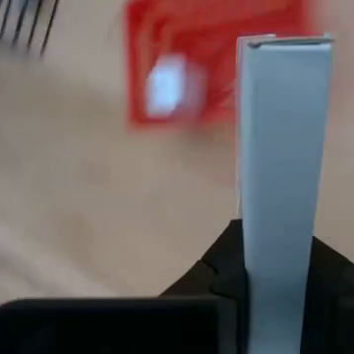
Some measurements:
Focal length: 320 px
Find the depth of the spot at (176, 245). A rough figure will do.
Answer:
12 inches
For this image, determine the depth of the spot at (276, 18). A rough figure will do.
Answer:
10 inches
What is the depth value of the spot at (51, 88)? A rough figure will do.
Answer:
15 inches
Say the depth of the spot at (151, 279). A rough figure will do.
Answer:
13 inches
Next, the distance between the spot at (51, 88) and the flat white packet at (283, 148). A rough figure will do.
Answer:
15 inches
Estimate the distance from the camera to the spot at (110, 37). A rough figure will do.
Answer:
14 inches
